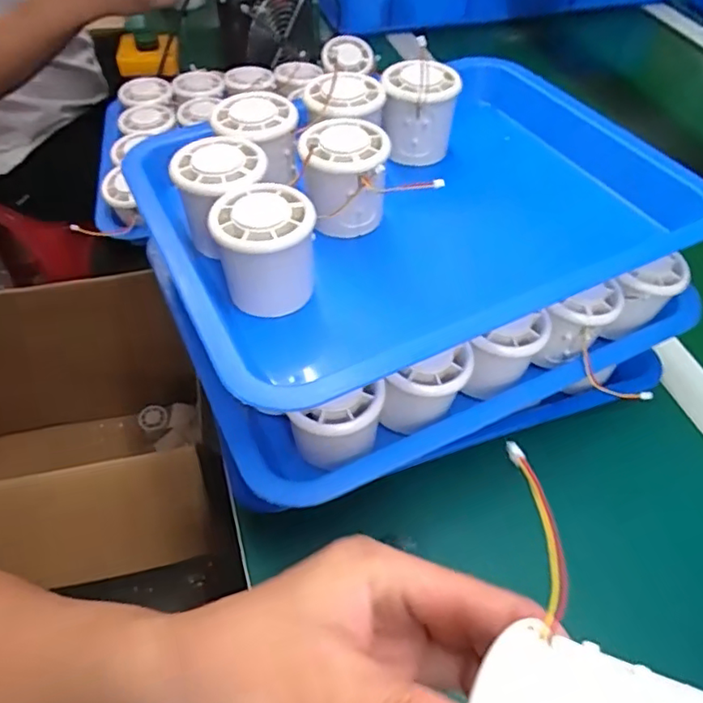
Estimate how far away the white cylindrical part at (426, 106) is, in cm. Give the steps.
Edges: (421, 59), (421, 166)
True size ≈ 7.9 cm
Size in pixels = 166 - 59 = 107 px
Focal length ≈ 580 px
Depth = focal length · true size / size in pixels = 580 · 7.9 / 107 = 42.8 cm
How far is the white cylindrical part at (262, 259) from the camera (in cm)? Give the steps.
Edges: (262, 182), (262, 318)
True size ≈ 7.8 cm
Size in pixels = 318 - 182 = 136 px
Depth = focal length · true size / size in pixels = 580 · 7.8 / 136 = 33.3 cm
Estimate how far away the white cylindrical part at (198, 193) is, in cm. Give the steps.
Edges: (256, 144), (197, 250)
True size ≈ 7.7 cm
Size in pixels = √((256 - 197)² + (250 - 144)²) = 121 px
Depth = focal length · true size / size in pixels = 580 · 7.7 / 121 = 36.9 cm
